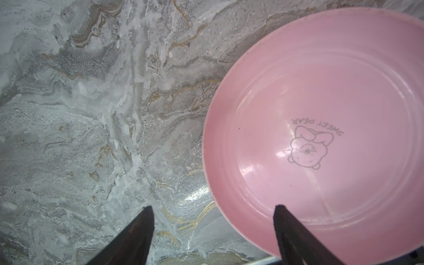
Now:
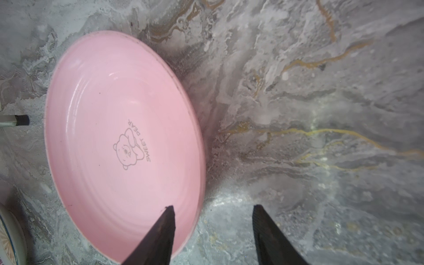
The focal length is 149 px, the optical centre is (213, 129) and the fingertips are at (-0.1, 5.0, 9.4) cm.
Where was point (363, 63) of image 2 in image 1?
[207, 38]
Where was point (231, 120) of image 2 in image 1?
[148, 93]
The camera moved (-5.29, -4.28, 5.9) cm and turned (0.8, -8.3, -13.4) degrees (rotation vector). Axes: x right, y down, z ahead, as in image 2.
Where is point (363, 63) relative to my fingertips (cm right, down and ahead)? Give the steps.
Same point in image 1: (207, 38)
Lens distortion: small
With the camera's turn undone = (207, 38) rotated by (-0.8, 8.3, 13.4) degrees = (250, 43)
Parallax in x = 250 − 363 = -113 px
Pixels from centre = 250 − 213 = 37 px
Depth = (focal length × move right − pixels from centre × move ahead) ÷ parallax = (149 × (-5.29) − 37 × 5.9) ÷ (-113) = (-788.21 − 218.3) ÷ (-113) = -1006.51 ÷ (-113) = 8.9 cm
Right of the camera ≈ 9.0 cm
Down from the camera ≈ -3.7 cm
Offset = (right, down, depth) − fingertips = (9.0, -3.7, 8.9) − (-0.1, 5.0, 9.4) = (9.1, -8.7, -0.5) cm
Is that point where the fingertips would close? no
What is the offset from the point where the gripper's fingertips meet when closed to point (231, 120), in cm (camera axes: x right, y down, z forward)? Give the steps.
Same point in image 1: (148, 93)
Lens distortion: small
With the camera's turn undone = (148, 93) rotated by (-0.8, 8.3, 13.4) degrees = (181, 86)
Parallax in x = 181 − 231 = -50 px
Pixels from centre = 181 − 213 = -32 px
Depth = (focal length × move right − pixels from centre × move ahead) ÷ parallax = (149 × (-5.29) − (-32) × 5.9) ÷ (-50) = (-788.21 − (-188.8)) ÷ (-50) = -599.41 ÷ (-50) = 12.0 cm
Right of the camera = (x − centre x) × depth ÷ focal length = (231 − 213) × 12.0 ÷ 149 = 1.4 cm
Down from the camera = (y − centre y) × depth ÷ focal length = (120 − 129) × 12.0 ÷ 149 = -0.7 cm
Offset = (right, down, depth) − fingertips = (1.4, -0.7, 12.0) − (-0.1, 5.0, 9.4) = (1.5, -5.7, 2.6) cm
Is that point where the fingertips would close? no
